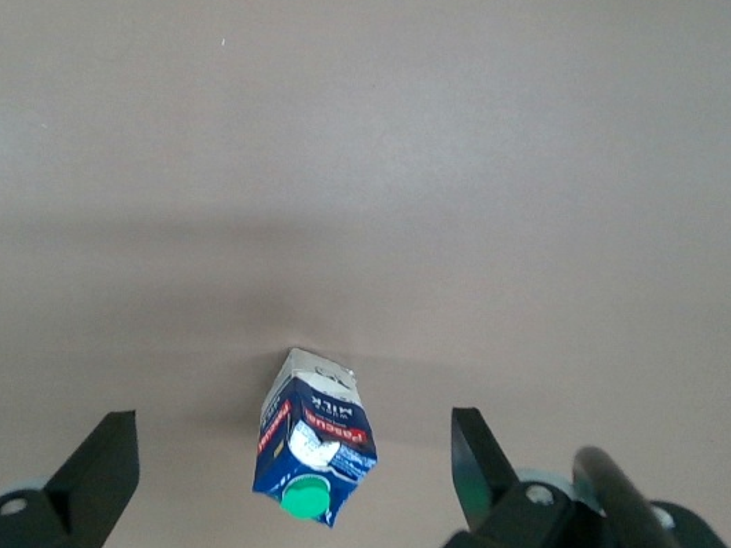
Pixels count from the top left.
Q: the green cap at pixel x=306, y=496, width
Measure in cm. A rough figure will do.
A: 3 cm
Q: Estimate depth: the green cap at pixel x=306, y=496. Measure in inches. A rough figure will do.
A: 15 in
